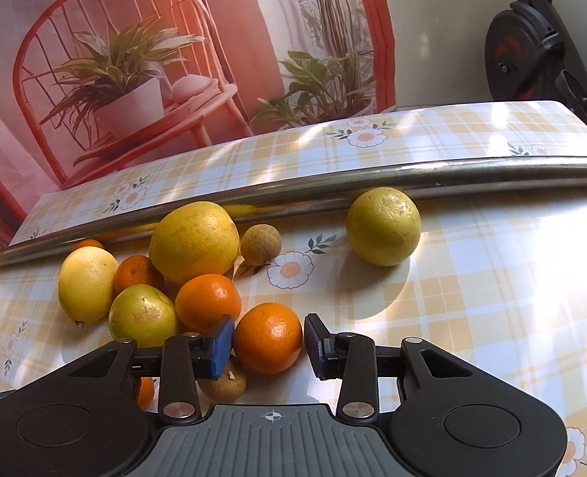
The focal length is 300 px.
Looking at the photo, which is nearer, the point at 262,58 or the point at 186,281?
the point at 186,281

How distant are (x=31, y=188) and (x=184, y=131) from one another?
351mm

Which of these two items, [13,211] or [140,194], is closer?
[140,194]

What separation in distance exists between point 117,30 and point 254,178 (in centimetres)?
43.0

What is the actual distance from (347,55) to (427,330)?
2.400ft

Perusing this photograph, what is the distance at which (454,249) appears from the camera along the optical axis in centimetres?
18.1

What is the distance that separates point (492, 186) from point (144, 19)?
0.583m

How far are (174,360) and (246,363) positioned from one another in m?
0.076

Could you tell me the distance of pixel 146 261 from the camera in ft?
0.659

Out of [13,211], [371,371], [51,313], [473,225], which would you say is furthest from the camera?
[13,211]

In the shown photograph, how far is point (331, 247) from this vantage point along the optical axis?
20.7 centimetres

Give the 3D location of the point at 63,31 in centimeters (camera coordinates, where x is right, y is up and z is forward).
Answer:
(-38.6, 37.0, 31.7)

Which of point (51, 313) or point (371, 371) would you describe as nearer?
point (371, 371)

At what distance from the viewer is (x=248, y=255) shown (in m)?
0.200

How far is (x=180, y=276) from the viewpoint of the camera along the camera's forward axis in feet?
0.604

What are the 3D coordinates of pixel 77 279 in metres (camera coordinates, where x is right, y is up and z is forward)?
(-0.156, -0.029, 0.179)

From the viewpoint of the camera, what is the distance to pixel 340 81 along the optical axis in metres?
0.706

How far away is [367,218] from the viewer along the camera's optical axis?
0.169 metres

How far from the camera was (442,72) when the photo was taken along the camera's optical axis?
105.1cm

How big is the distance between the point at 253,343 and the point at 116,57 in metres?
0.554

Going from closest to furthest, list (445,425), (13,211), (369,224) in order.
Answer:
1. (445,425)
2. (369,224)
3. (13,211)

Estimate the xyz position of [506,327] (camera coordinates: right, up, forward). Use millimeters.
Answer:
(125, -49, 139)

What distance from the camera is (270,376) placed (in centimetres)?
15.7
